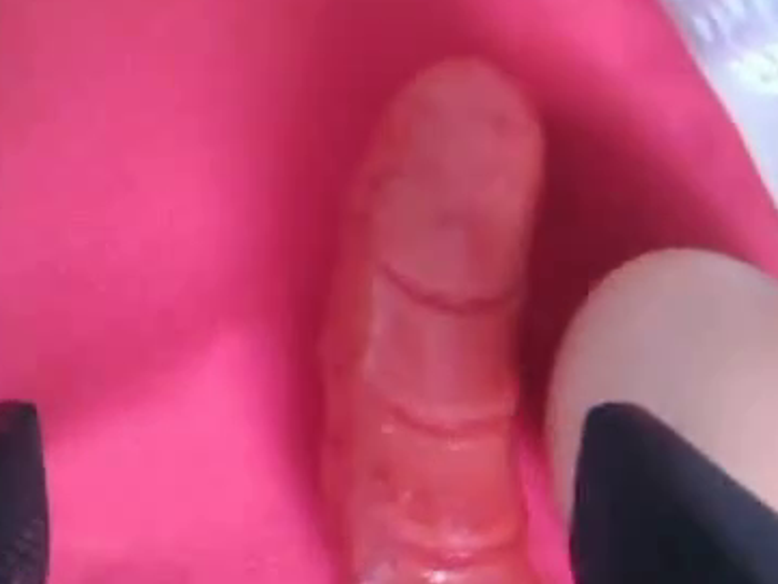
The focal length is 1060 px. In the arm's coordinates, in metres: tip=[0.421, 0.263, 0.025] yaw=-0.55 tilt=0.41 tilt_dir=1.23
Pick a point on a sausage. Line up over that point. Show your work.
Sausage: at (440, 399)
Spot straight below the gripper: (331, 441)
Error right in the image: about 0.015 m
Error up in the image: about 0.007 m
Image right, in the arm's axes = (cos(yaw), sin(yaw)) = (cos(-0.55), sin(-0.55)) = (0.853, -0.523)
Image up, in the arm's axes = (-sin(yaw), cos(yaw)) = (0.523, 0.853)
Move = error right * image right + error up * image up = 0.015 * (0.853, -0.523) + 0.007 * (0.523, 0.853) = (0.016, -0.002) m
New position = tip + move = (0.421, 0.263) + (0.016, -0.002) = (0.437, 0.261) m
Distance to move = sqrt(0.016^2 + (-0.002)^2) = 0.016 m
Lined up before moving (within 0.02 m)? 0.016 < 0.02, so yes
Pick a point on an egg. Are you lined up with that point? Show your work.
Egg: at (723, 399)
Spot straight below the gripper: (331, 441)
Error right in the image: about 0.047 m
Error up in the image: about 0.010 m
Image right, in the arm's axes = (cos(yaw), sin(yaw)) = (cos(-0.55), sin(-0.55)) = (0.853, -0.523)
Image up, in the arm's axes = (-sin(yaw), cos(yaw)) = (0.523, 0.853)
Move = error right * image right + error up * image up = 0.047 * (0.853, -0.523) + 0.010 * (0.523, 0.853) = (0.045, -0.016) m
New position = tip + move = (0.421, 0.263) + (0.045, -0.016) = (0.466, 0.247) m
Distance to move = sqrt(0.045^2 + (-0.016)^2) = 0.048 m
Lined up (within 0.02 m)? 0.048 >= 0.02, so no
